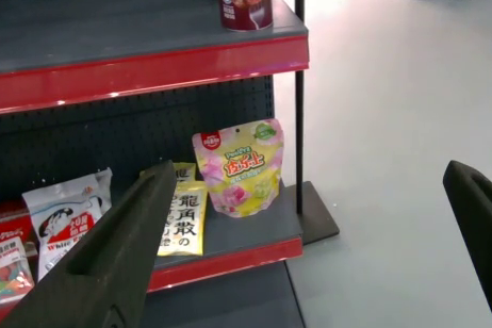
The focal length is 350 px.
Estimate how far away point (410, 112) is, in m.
1.924
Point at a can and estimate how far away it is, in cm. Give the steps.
Position in the image: (238, 21)
Edge pixels: (220, 12), (272, 12)
Size in pixels = 272 - 220 = 52 px
Physical size: about 6.0 cm
Depth = focal length * physical size / size in pixels = 350 * 6.0 / 52 = 40.4 cm
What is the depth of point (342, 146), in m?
1.734
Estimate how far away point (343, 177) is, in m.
1.594
